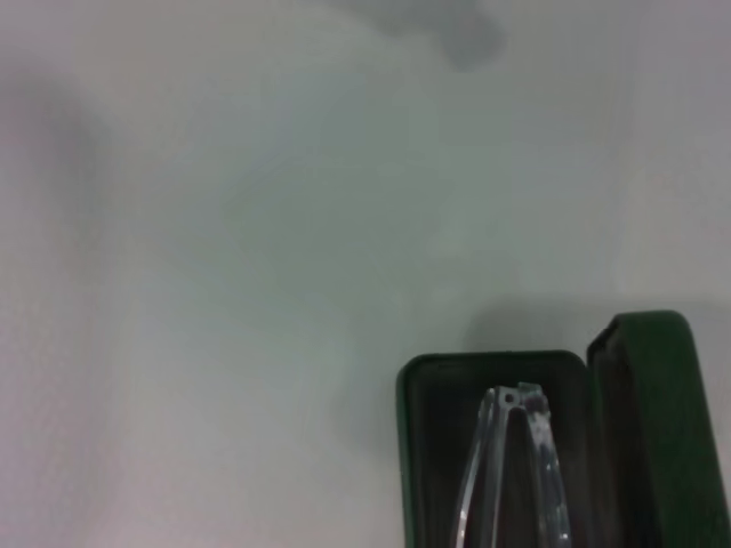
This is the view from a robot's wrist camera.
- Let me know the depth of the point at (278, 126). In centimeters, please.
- Around 28.3 centimeters.
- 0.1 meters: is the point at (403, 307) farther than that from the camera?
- Yes.
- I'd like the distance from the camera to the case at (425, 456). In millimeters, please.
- The camera is 237 millimeters from the case at (425, 456).
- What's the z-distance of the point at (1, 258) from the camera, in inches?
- Close to 9.9 inches.
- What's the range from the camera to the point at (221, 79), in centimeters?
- Roughly 28.6 centimeters.
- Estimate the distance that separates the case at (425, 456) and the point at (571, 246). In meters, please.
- Around 0.108 meters, point to point.
